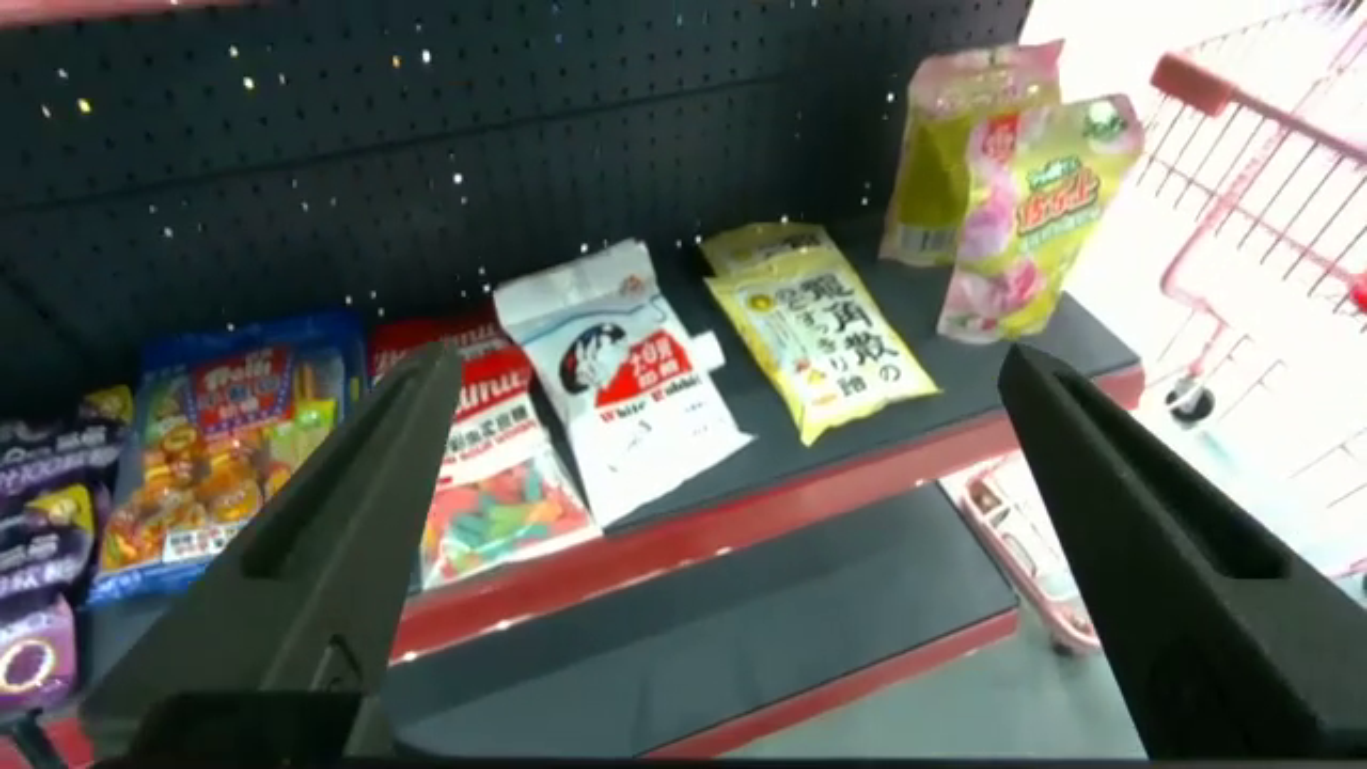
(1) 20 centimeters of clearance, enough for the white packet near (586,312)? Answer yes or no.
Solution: yes
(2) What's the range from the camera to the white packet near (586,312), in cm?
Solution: 59
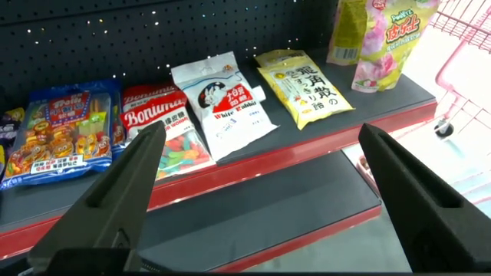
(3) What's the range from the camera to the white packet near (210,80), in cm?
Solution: 51
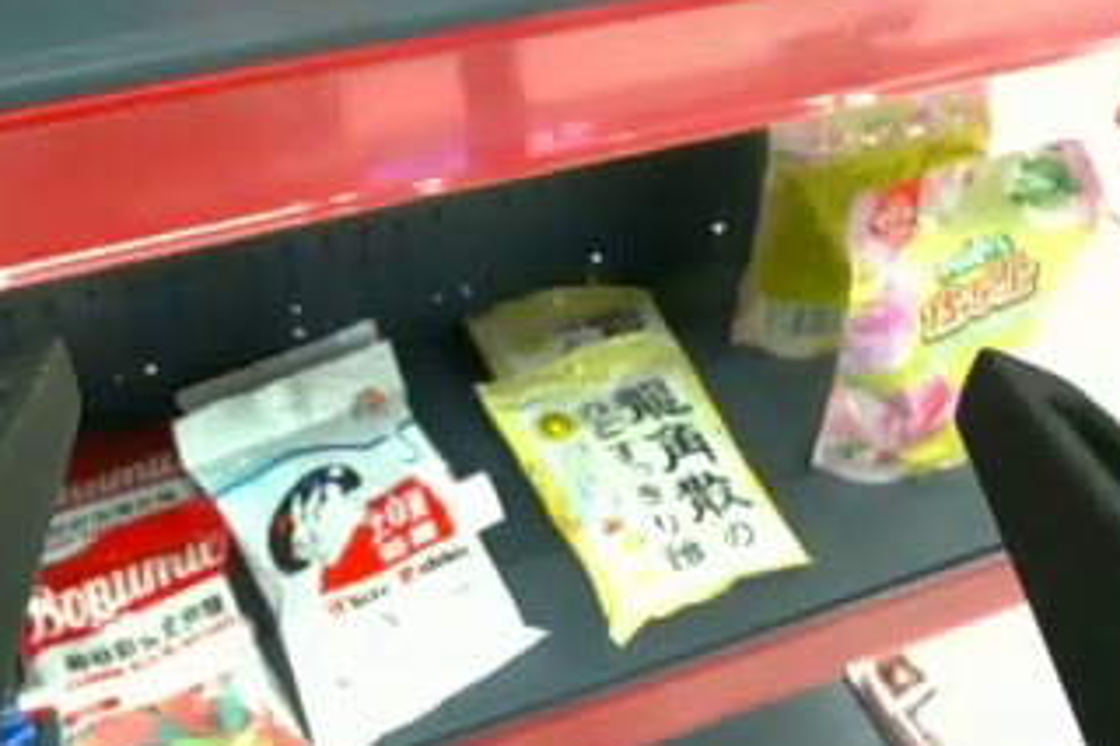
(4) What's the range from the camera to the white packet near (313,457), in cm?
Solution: 67
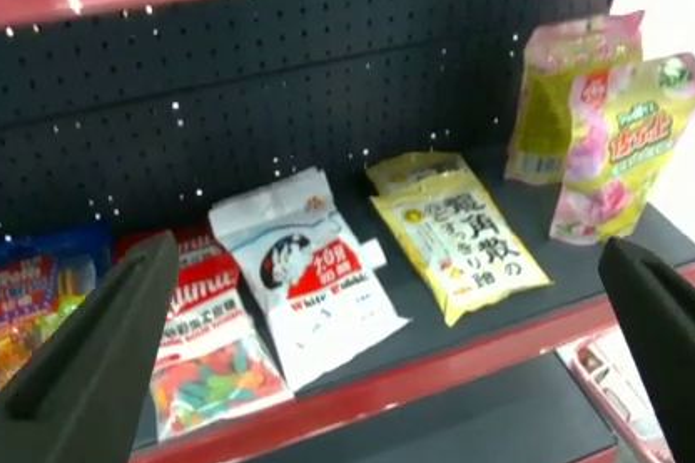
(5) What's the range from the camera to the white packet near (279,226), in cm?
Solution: 60
